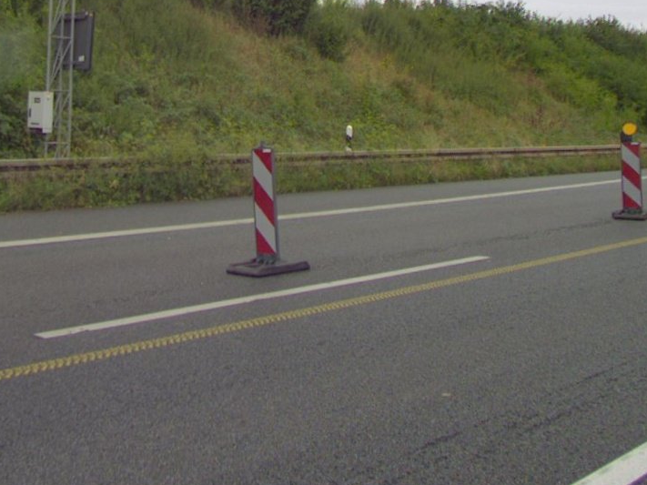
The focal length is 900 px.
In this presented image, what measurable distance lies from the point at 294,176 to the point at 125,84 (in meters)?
5.76

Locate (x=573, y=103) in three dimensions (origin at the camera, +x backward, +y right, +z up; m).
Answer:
(-44.35, 11.21, 6.29)

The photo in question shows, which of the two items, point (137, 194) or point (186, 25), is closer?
point (137, 194)

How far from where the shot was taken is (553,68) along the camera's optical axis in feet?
151

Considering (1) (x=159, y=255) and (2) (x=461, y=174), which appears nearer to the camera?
(1) (x=159, y=255)

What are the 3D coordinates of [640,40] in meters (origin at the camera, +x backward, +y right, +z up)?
(-62.18, 19.85, 12.64)

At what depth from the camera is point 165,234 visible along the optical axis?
1135cm

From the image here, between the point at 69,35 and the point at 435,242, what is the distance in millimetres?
8915

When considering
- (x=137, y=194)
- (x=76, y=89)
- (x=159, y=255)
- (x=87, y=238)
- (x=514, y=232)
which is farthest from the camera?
(x=76, y=89)

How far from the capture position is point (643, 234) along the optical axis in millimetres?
12829

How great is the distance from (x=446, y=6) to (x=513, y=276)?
3749cm

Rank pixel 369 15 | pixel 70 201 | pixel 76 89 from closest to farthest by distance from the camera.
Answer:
pixel 70 201, pixel 76 89, pixel 369 15

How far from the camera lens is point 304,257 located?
984 cm

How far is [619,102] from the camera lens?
42341 millimetres

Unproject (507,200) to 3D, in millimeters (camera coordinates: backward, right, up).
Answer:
(-17610, 3251, 779)

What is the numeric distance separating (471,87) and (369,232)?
27.5 metres

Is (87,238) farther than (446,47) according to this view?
No

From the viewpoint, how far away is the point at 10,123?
1774 cm

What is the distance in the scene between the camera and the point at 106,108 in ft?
66.2

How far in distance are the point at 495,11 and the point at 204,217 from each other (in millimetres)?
38092

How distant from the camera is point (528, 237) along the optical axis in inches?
488

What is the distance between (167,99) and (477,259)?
13.8m

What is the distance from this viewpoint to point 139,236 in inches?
432
